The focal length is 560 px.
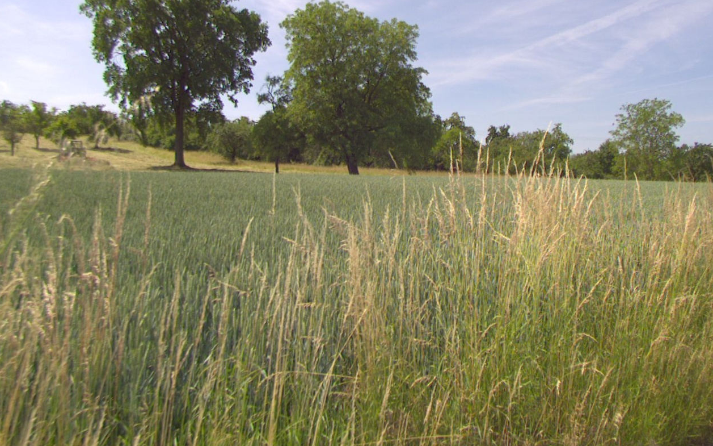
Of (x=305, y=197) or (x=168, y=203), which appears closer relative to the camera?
(x=168, y=203)

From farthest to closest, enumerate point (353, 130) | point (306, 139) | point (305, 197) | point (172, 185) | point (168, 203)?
point (353, 130) → point (306, 139) → point (172, 185) → point (305, 197) → point (168, 203)

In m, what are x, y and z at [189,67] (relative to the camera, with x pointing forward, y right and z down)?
(52.21, -15.61, -14.02)

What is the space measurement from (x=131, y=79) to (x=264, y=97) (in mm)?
11220

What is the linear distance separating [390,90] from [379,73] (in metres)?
8.15

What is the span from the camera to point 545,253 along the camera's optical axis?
4954 millimetres

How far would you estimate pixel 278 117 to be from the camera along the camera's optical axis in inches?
1850

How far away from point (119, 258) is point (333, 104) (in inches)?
1730

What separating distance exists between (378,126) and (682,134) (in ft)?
157

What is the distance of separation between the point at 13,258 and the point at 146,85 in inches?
2332

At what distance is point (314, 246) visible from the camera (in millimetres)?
4624

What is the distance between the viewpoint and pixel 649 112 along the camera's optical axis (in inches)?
2815

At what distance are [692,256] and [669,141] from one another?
7747 cm

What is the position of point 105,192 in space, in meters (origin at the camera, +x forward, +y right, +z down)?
(9.56, -4.22, -0.49)

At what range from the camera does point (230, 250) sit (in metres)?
4.53

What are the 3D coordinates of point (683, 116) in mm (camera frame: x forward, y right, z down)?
(70240, 41593, -13035)

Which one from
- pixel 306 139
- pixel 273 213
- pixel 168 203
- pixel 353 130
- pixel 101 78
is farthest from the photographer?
pixel 101 78

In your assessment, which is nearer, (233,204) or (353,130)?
(233,204)

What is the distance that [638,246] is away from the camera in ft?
17.1

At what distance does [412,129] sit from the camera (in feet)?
160

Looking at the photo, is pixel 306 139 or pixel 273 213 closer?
pixel 273 213

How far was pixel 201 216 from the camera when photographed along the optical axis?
7541 mm

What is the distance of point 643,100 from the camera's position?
2958 inches
